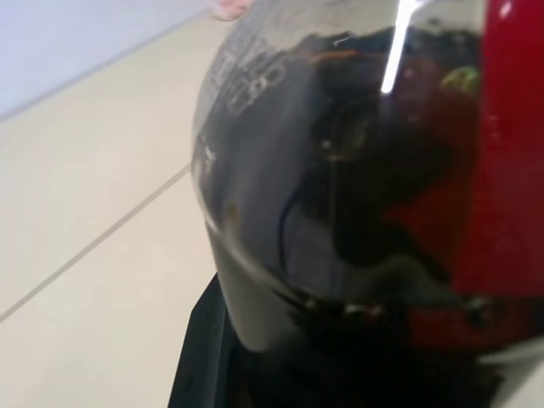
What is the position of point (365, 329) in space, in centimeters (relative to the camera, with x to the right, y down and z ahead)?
(2.1, 2.7, 7.4)

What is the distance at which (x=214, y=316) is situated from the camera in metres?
0.066

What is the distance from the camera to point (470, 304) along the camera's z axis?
102 mm

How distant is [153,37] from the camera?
58.2 centimetres

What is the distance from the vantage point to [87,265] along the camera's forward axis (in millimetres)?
231

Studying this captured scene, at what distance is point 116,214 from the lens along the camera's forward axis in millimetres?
262

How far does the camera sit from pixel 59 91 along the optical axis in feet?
1.598

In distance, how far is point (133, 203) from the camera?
0.877 ft

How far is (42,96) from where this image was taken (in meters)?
0.488

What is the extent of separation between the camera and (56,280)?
227mm
